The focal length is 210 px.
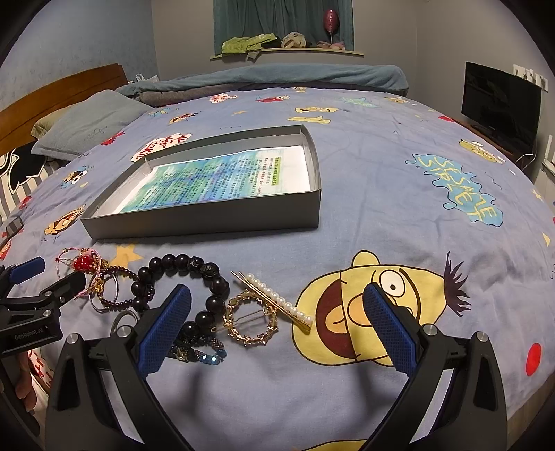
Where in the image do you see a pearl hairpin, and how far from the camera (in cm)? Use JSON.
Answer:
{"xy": [278, 300], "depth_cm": 14.5}

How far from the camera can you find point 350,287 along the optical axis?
144 mm

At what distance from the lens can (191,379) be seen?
11.9 cm

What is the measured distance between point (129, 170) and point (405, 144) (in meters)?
0.491

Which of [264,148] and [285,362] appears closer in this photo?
[285,362]

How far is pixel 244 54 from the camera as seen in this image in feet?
5.420

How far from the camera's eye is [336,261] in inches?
6.07

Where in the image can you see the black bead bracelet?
(184,278)

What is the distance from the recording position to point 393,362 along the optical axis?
2.53 inches

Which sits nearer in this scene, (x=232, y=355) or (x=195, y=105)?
(x=232, y=355)

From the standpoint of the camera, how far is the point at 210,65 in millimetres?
1727

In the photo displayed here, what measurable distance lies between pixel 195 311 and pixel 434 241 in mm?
213

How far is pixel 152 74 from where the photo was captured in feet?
5.096

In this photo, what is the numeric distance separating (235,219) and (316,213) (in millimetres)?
66

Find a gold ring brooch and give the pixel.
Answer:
(250, 321)

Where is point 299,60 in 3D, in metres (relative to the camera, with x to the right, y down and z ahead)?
(0.256, -1.721, 1.691)

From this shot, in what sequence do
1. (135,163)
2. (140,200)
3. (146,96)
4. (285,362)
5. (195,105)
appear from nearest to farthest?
1. (285,362)
2. (140,200)
3. (135,163)
4. (195,105)
5. (146,96)

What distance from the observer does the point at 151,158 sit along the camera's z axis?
331mm

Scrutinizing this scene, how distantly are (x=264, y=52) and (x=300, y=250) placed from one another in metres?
2.344

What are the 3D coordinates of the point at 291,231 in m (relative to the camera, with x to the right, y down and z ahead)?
(0.014, 0.003, 0.176)
